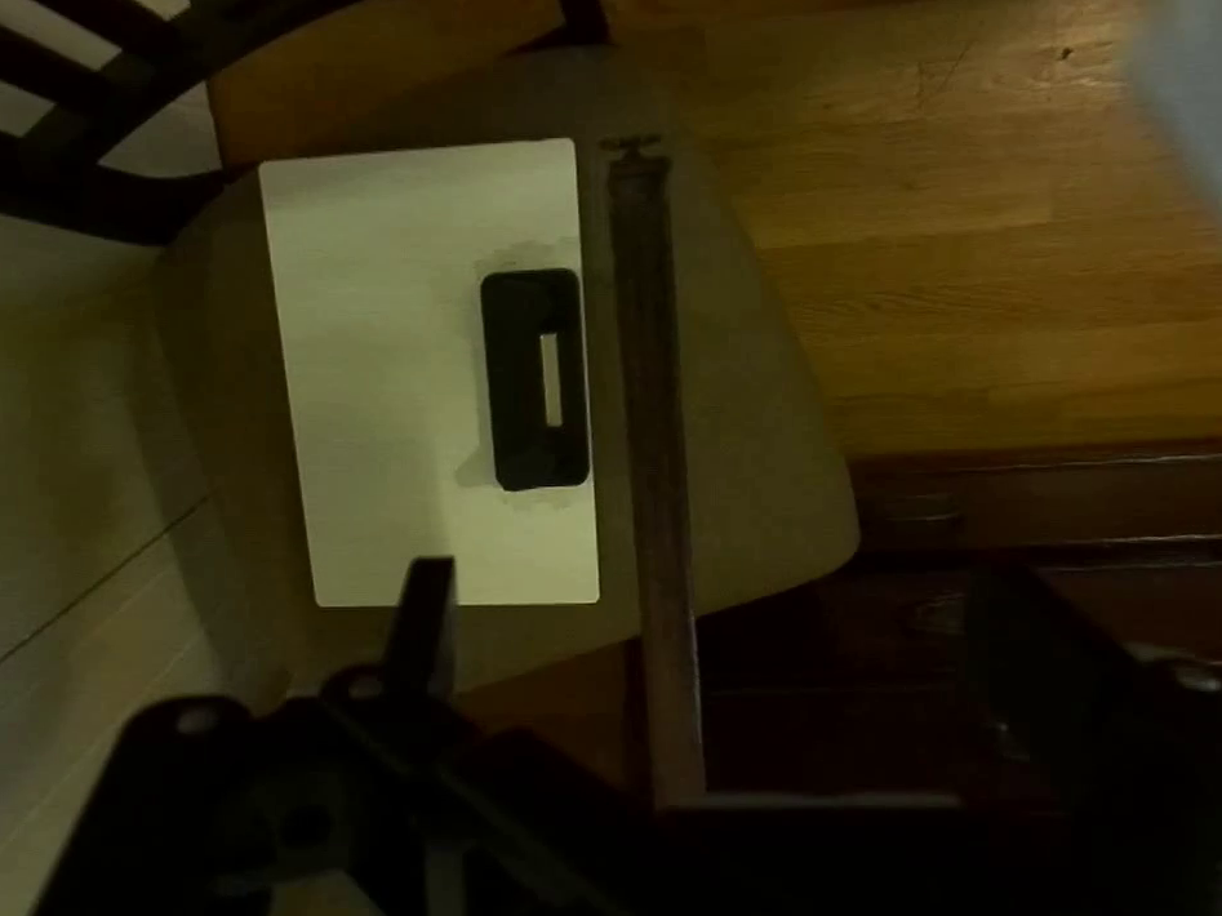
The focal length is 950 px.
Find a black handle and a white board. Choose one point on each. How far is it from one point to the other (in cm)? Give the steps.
Black handle: pixel (530, 298), depth ≈ 56.9 cm
White board: pixel (394, 223), depth ≈ 58.4 cm
Gap across the image ≈ 9.7 cm
Depth gap = 58.4 − 56.9 = 1.5 cm
Distance = √(gap across the image² + depth gap²) = √(9.7² + 1.5²) = 9.8 cm
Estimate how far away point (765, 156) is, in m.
0.991
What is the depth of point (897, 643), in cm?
64.3
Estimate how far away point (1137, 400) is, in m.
1.036
